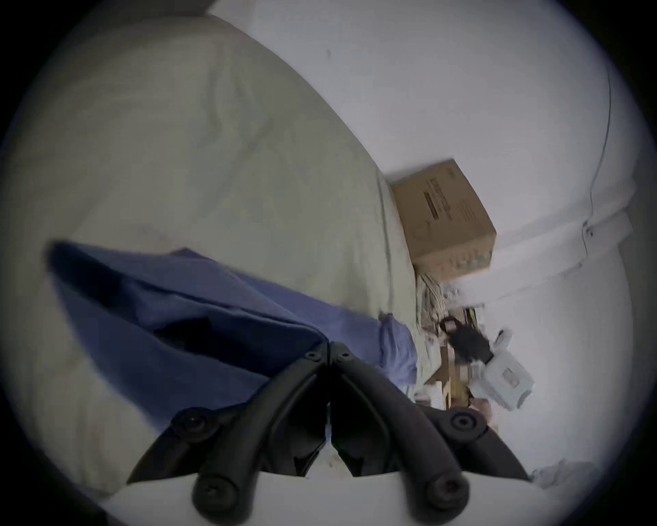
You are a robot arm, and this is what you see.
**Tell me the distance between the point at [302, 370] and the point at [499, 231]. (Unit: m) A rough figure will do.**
2.23 m.

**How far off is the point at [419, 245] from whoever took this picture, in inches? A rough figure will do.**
38 in.

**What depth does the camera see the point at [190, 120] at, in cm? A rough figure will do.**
15 cm.

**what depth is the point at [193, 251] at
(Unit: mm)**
140 mm.

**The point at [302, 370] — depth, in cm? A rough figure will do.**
8 cm.

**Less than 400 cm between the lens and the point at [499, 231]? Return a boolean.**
True

